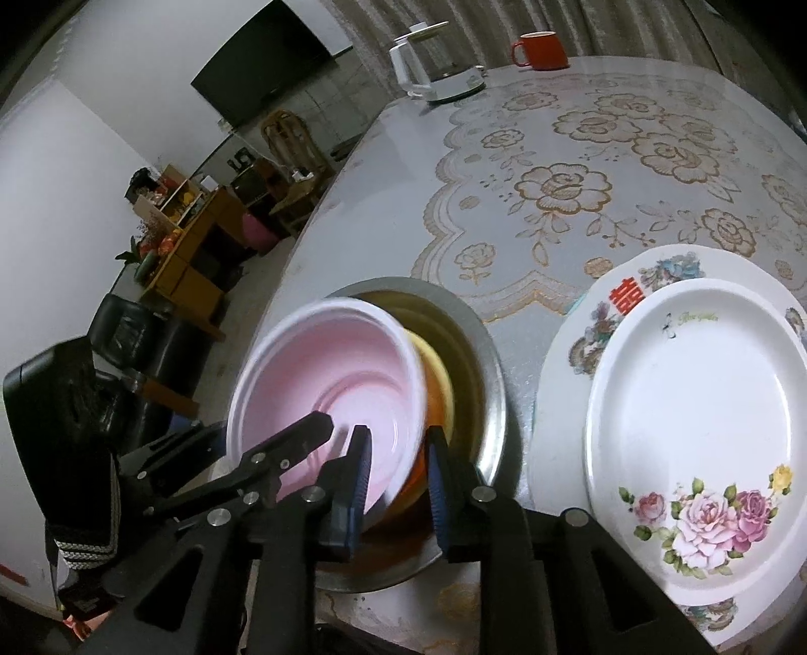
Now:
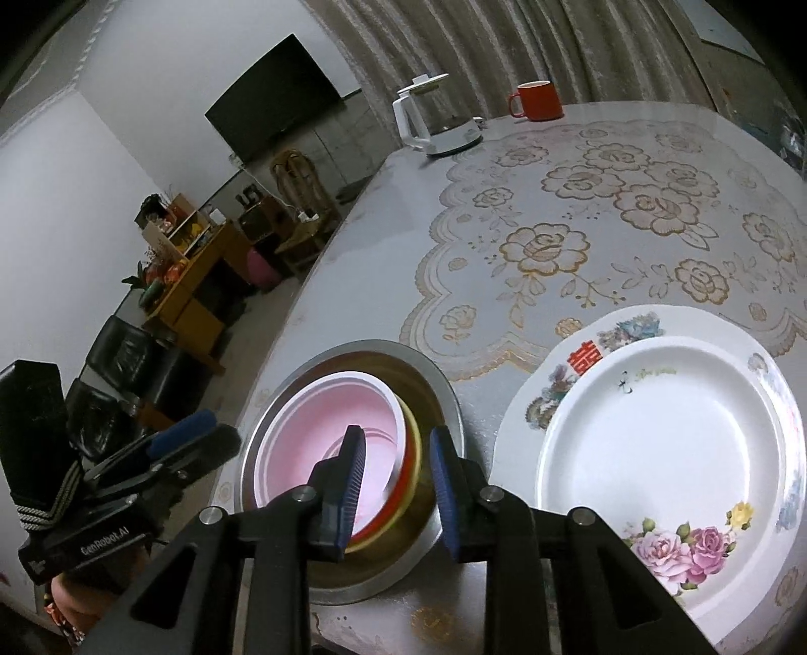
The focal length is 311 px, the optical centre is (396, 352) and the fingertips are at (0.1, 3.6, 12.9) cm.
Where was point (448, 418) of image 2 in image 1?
[482, 361]
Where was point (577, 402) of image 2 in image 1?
[624, 345]
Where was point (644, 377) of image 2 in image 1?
[687, 321]
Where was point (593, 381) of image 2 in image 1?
[639, 323]
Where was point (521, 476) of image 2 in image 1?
[570, 429]
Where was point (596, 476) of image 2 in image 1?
[644, 430]
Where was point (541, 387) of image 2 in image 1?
[583, 326]
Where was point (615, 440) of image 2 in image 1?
[661, 389]
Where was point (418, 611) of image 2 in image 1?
[447, 589]
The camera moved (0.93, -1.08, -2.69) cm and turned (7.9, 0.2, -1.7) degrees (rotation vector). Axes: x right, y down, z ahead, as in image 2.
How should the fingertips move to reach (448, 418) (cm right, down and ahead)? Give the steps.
In image 1: (482, 361)
Lens distortion: small
Corrected for the turn = (482, 361) rotated by (-7.9, -0.2, 1.7) degrees = (481, 407)
Parallax in x = 481 - 448 = 33 px
Pixels from centre = 481 - 396 = 85 px
Depth = (focal length * move right - pixels from centre * move ahead) / parallax = (311 * 0.93 - 85 * (-2.69)) / 33 = (289.23 - (-228.65)) / 33 = 517.88 / 33 = 15.7 cm
Right of the camera = (x - centre x) * depth / focal length = (448 - 396) * 15.7 / 311 = 2.6 cm
Down from the camera = (y - centre y) * depth / focal length = (418 - 352) * 15.7 / 311 = 3.3 cm
From the fingertips = (right, down, depth) - fingertips = (2.6, 3.3, 15.7) - (0.1, 3.6, 12.9) = (2.5, -0.3, 2.8) cm
Between the fingers? no
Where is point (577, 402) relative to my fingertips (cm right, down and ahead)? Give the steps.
In image 1: (624, 345)
Lens distortion: too large to triangulate
Depth by eye ~ 13.9 cm
Right of the camera ~ 9.3 cm
Down from the camera ~ 2.6 cm
From the fingertips = (right, down, depth) - fingertips = (9.3, 2.6, 13.9) - (0.1, 3.6, 12.9) = (9.2, -1.0, 1.0) cm
Between the fingers? no
